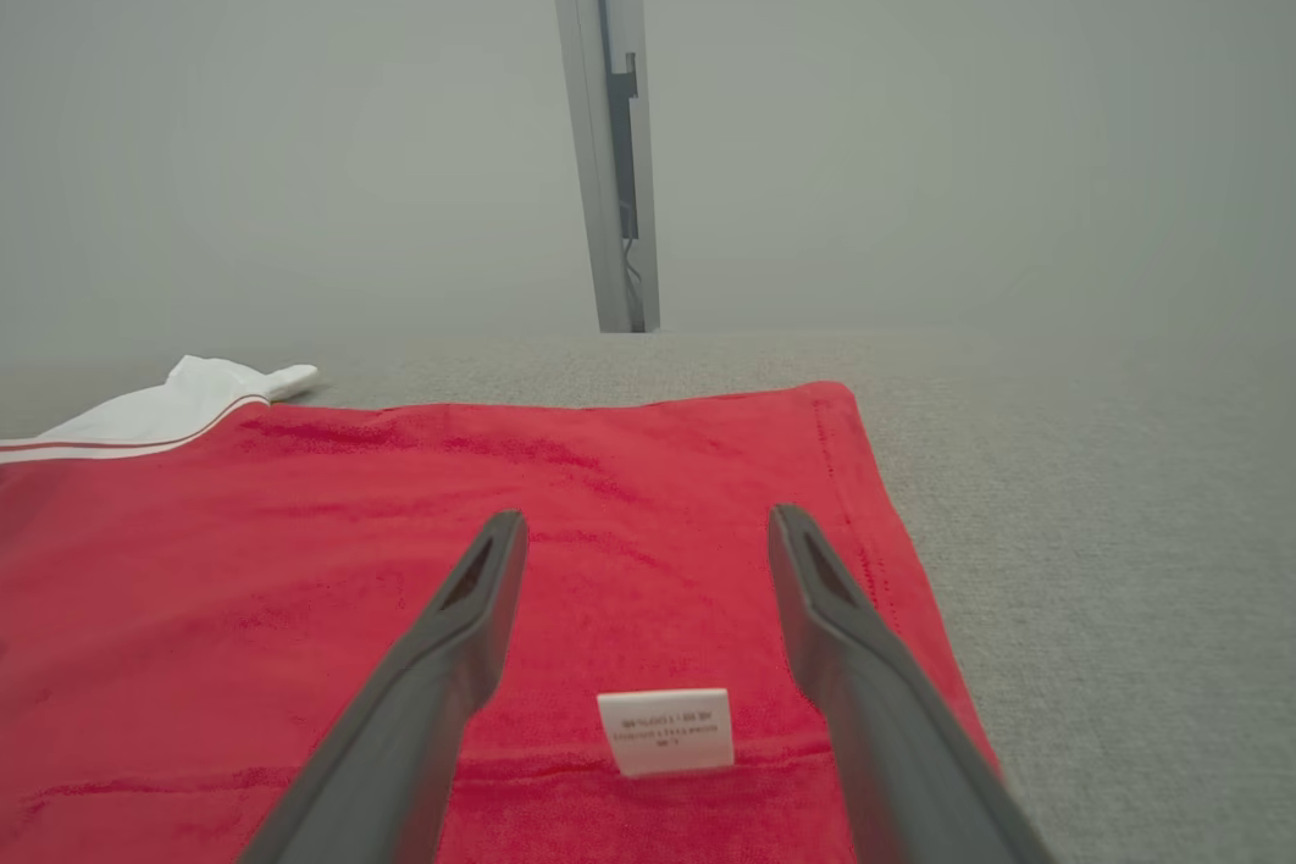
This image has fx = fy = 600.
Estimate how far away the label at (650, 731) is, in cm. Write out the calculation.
Real span ≈ 2.6 cm
Endpoints: (606, 736), (730, 723)
Apparent span = sqrt((730 - 606)^2 + (736 - 723)^2) = 125 px
Depth = focal length * real span / apparent span = 600 * 2.6 / 125 = 12.5 cm
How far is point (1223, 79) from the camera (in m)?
0.471
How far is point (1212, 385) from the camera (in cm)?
27.7
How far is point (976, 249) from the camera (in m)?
0.579
